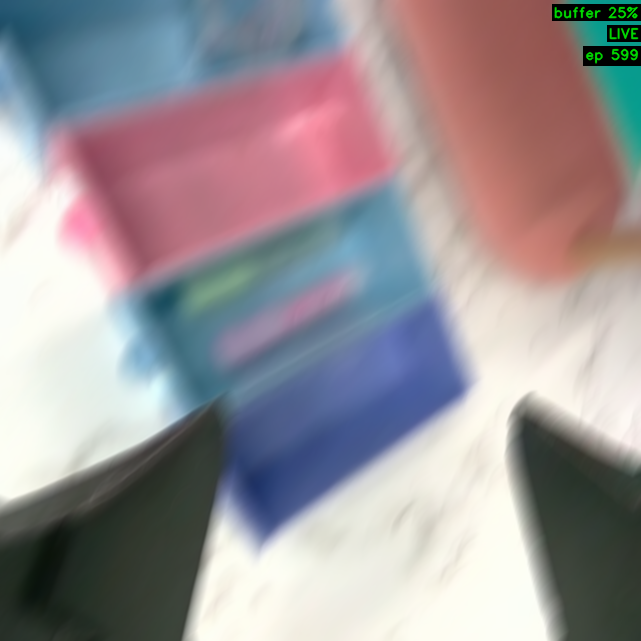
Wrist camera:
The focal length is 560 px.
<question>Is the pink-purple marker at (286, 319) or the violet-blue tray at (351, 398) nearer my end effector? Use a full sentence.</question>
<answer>If you compare the pink-purple marker at (286, 319) and the violet-blue tray at (351, 398), the one nearest the gripper jaws is the pink-purple marker.</answer>
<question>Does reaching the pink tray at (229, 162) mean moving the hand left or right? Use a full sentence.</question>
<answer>The side of the gripper that the pink tray at (229, 162) is on is the left.</answer>
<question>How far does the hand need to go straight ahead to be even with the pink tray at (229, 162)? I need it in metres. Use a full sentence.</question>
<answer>For the fingertips to be even with the pink tray at (229, 162), the arm must advance 0.230 m.</answer>
